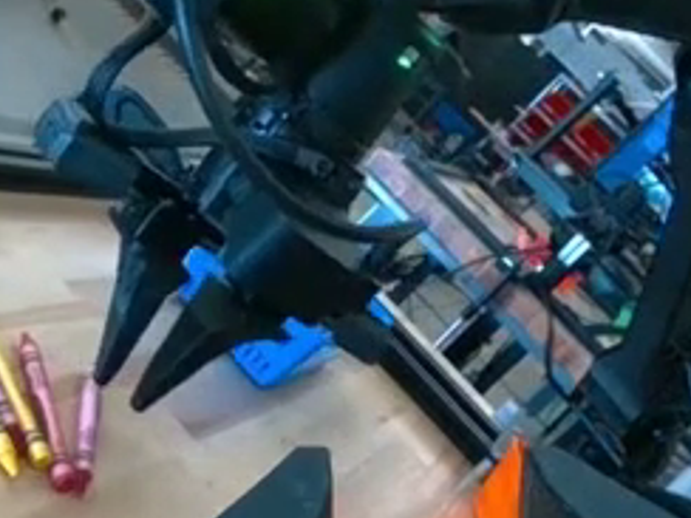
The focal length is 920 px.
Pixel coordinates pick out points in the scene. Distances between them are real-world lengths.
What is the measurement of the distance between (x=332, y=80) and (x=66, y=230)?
227 millimetres

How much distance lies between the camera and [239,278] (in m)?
0.359

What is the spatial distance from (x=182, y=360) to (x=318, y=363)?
0.254 meters

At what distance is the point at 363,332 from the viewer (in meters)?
0.428

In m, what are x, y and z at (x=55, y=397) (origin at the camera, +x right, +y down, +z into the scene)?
(-0.129, 0.062, 0.403)

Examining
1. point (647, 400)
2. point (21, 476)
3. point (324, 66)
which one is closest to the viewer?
point (21, 476)

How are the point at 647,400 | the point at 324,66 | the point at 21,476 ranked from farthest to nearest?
1. the point at 647,400
2. the point at 324,66
3. the point at 21,476

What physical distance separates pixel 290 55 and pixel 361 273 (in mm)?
93

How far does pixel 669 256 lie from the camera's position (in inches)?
24.64

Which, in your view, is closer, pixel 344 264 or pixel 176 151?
pixel 344 264

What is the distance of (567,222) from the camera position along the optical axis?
7.120 feet

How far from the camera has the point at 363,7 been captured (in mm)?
383

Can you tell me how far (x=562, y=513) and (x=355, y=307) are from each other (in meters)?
0.286

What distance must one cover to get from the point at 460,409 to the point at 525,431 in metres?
0.079

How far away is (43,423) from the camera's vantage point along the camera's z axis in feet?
1.237

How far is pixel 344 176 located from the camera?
0.398 metres

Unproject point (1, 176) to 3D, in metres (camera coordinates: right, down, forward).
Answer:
(-0.192, -0.045, 0.518)

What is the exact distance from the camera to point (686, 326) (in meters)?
0.649

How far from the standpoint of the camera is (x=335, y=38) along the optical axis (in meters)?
0.383

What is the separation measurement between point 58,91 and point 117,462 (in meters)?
3.132

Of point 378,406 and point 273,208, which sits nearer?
point 273,208

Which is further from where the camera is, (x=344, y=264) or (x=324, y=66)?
(x=324, y=66)

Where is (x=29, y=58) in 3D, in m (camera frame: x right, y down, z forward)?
(-1.137, -0.716, 3.377)
